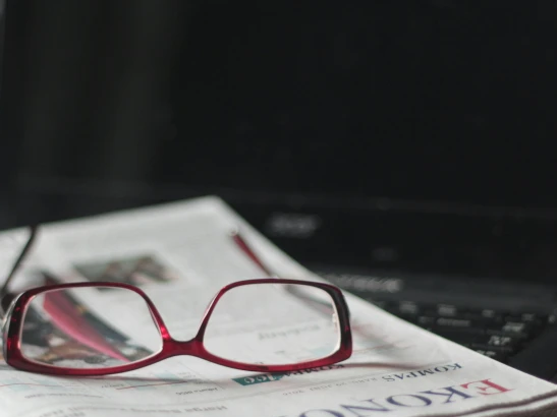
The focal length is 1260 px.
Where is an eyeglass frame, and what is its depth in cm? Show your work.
Location: (170, 344)
Endpoints: (5, 322), (350, 325)
Span in pixels = √((350 - 5)² + (325 - 322)²) = 345 px
Physical span ≈ 12.6 cm
Depth = focal length · physical span / span in pixels = 1260 · 12.6 / 345 = 46.0 cm
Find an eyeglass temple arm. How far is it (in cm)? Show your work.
Location: (273, 274)
Endpoints: (232, 237), (347, 310)
Span in pixels = √((347 - 232)² + (310 - 237)²) = 136 px
Physical span ≈ 6.4 cm
Depth = focal length · physical span / span in pixels = 1260 · 6.4 / 136 = 59.3 cm
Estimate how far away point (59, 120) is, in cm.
70.5
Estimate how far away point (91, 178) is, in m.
0.704
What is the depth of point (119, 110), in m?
0.696
